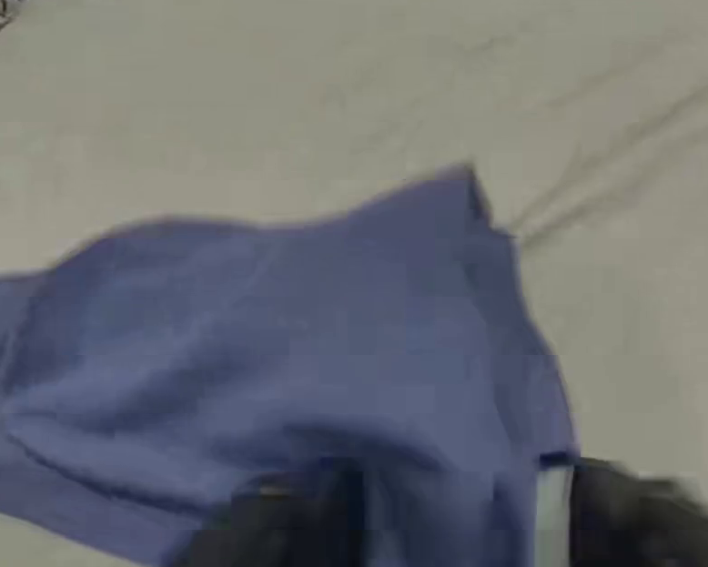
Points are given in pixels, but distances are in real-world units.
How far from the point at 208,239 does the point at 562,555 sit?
20.5 cm

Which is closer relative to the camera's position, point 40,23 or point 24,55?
point 24,55

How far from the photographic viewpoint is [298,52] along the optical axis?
0.377m

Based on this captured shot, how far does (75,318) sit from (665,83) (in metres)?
0.351

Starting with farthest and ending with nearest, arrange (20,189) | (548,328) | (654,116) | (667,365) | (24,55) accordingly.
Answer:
1. (24,55)
2. (20,189)
3. (654,116)
4. (548,328)
5. (667,365)

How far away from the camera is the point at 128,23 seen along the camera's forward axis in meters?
0.571

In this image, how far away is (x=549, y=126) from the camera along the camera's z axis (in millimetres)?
253

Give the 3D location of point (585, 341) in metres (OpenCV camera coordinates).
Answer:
(0.086, 0.023, 0.180)

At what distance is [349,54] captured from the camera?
353mm

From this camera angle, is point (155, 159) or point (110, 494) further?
point (155, 159)

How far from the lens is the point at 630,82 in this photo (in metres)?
0.259

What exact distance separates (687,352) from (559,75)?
19.3 cm

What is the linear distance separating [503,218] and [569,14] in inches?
8.59

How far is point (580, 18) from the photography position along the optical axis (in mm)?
318

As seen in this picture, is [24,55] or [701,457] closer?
[701,457]

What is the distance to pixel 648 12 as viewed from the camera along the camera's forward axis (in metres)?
0.307

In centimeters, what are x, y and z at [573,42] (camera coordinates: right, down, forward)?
(14.3, -16.3, 29.9)

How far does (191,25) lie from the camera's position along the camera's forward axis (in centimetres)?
49.0

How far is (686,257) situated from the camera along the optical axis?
0.609 ft

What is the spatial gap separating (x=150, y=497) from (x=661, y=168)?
26.5 centimetres

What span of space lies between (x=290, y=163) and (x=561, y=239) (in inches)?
6.16

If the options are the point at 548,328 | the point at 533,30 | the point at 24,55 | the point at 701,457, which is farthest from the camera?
the point at 24,55

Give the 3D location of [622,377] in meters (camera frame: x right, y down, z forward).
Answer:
(0.095, 0.036, 0.167)
